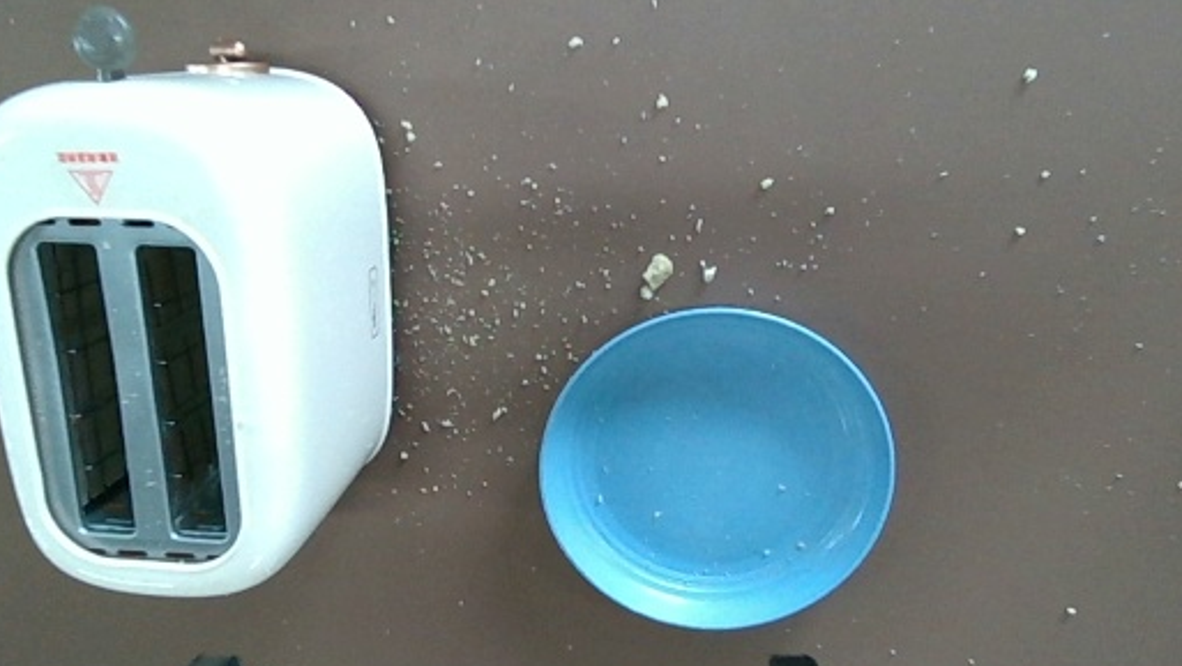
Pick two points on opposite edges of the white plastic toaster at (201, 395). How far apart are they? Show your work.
Actual span: about 21.5 cm
Edge pixels: (157, 77), (229, 590)
Span in pixels = sqrt((229 - 157)^2 + (590 - 77)^2) = 518 px
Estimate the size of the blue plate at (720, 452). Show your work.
Actual span: about 19.5 cm
Edge pixels: (540, 467), (892, 467)
Span in pixels = 892 - 540 = 352 px
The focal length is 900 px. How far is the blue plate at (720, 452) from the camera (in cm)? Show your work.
Depth = focal length * actual span / span in pixels = 900 * 19.5 / 352 = 49.9 cm
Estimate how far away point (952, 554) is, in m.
0.53
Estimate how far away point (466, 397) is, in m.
0.52
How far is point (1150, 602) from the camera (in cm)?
52.4
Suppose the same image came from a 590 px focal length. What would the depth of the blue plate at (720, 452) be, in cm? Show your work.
Depth = focal length * actual span / span in pixels = 590 * 19.5 / 352 = 32.7 cm
